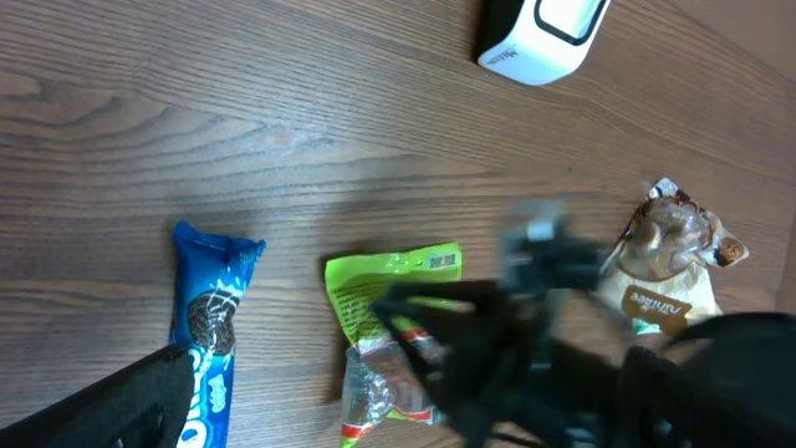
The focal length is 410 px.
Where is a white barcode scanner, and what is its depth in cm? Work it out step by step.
Pixel: (547, 39)
Endpoints: (474, 42), (592, 42)
Size in the image = 592 - 474 = 118 px
True size ≈ 10.7 cm
Distance = focal length * true size / size in the image = 410 * 10.7 / 118 = 37.2 cm
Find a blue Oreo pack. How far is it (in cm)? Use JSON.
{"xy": [205, 336], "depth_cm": 26.4}
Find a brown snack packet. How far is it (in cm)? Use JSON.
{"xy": [666, 274], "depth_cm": 47.6}
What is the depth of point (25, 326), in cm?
25.1
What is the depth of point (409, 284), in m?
0.27
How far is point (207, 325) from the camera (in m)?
0.26
